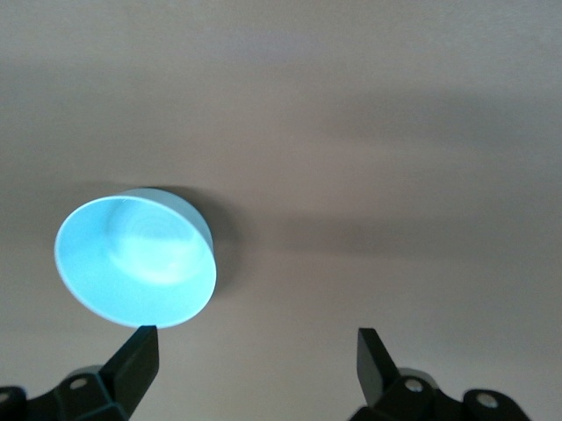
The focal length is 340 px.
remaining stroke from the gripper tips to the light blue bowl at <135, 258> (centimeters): 14
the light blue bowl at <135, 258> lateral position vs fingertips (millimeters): 119 left
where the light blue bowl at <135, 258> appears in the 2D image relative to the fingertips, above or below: above
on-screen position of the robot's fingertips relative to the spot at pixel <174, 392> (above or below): above
